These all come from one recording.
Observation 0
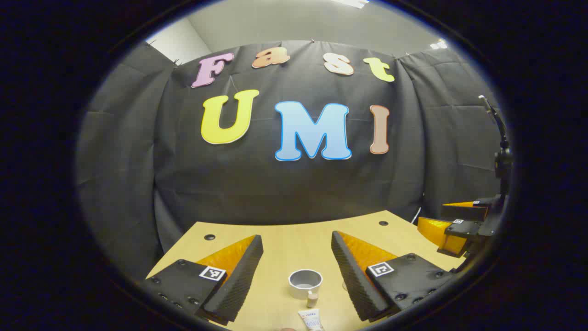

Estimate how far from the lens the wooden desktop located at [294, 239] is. Along the camera's viewing axis, the wooden desktop located at [294, 239] is 58.5 cm out.
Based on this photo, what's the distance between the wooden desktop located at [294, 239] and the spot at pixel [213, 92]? The real-world distance between the wooden desktop located at [294, 239] and the spot at pixel [213, 92] is approximately 104.8 cm.
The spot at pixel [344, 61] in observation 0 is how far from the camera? The spot at pixel [344, 61] in observation 0 has a depth from the camera of 73.5 cm.
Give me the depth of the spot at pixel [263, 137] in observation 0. The spot at pixel [263, 137] in observation 0 is at a depth of 72.0 cm.
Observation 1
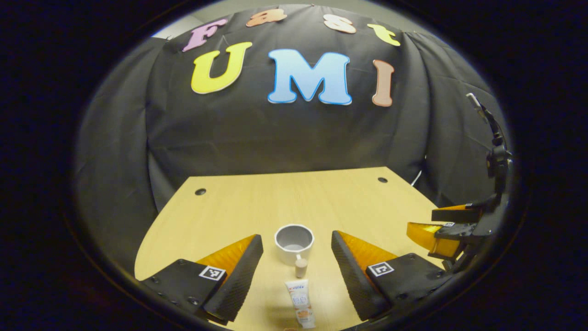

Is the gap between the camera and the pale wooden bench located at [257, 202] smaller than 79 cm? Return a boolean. true
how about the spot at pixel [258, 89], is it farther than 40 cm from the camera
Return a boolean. true
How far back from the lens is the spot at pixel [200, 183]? The distance between the lens and the spot at pixel [200, 183] is 62.0 cm.
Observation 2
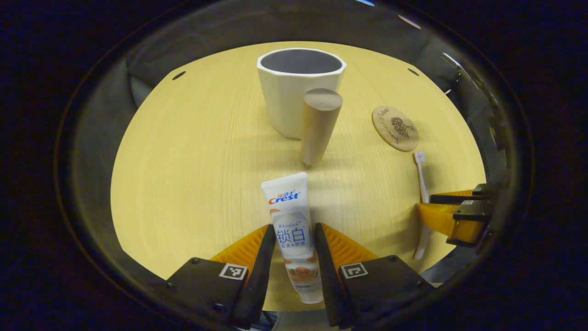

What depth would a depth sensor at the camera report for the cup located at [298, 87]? The cup located at [298, 87] is at a depth of 10.4 cm.
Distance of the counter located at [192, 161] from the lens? The depth of the counter located at [192, 161] is 18.1 cm.
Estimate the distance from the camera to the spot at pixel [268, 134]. From where the picture was taken, the spot at pixel [268, 134] is about 19.4 cm away.
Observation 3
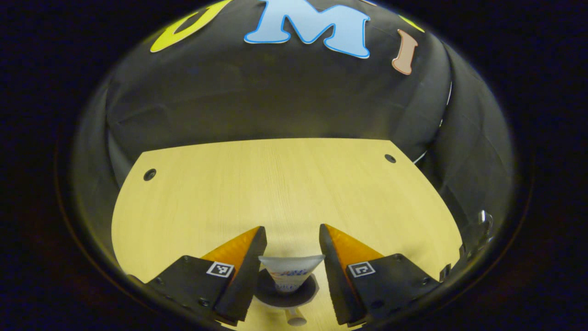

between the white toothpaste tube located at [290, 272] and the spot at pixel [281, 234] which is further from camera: Of the white toothpaste tube located at [290, 272] and the spot at pixel [281, 234], the one sitting further away is the spot at pixel [281, 234].
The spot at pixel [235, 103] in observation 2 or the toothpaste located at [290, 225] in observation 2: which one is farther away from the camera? As for the spot at pixel [235, 103] in observation 2 and the toothpaste located at [290, 225] in observation 2, the farther away is the spot at pixel [235, 103] in observation 2.
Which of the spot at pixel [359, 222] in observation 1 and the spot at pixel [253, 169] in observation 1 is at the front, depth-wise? For the spot at pixel [359, 222] in observation 1 versus the spot at pixel [253, 169] in observation 1, closer to the camera is the spot at pixel [359, 222] in observation 1.
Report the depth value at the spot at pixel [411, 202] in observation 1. From where the picture was taken, the spot at pixel [411, 202] in observation 1 is about 46.3 cm away.
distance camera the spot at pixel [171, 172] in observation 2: The camera is separated from the spot at pixel [171, 172] in observation 2 by 17.5 cm.
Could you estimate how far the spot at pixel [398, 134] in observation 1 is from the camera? Along the camera's viewing axis, the spot at pixel [398, 134] in observation 1 is 71.2 cm out.
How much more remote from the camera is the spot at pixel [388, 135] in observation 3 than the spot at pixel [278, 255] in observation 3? From the camera, the spot at pixel [388, 135] in observation 3 is more distant than the spot at pixel [278, 255] in observation 3 by 37.4 cm.
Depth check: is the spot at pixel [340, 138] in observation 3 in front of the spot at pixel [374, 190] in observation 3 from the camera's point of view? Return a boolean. false
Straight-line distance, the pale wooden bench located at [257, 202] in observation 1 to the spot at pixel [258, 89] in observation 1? Going straight from the pale wooden bench located at [257, 202] in observation 1 to the spot at pixel [258, 89] in observation 1 covers 57.0 cm.
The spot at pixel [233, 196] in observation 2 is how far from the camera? The depth of the spot at pixel [233, 196] in observation 2 is 16.4 cm.
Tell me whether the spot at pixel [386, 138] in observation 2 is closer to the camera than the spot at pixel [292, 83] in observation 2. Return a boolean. false
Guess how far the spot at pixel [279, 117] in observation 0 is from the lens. Seen from the camera, the spot at pixel [279, 117] in observation 0 lies at a depth of 72.3 cm.
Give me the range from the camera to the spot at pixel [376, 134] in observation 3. Seen from the camera, the spot at pixel [376, 134] in observation 3 lies at a depth of 58.4 cm.
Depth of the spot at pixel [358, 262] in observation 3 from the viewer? The spot at pixel [358, 262] in observation 3 lies at roughly 7.2 cm from the camera.
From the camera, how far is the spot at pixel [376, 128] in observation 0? The distance from the camera to the spot at pixel [376, 128] in observation 0 is 74.9 cm.
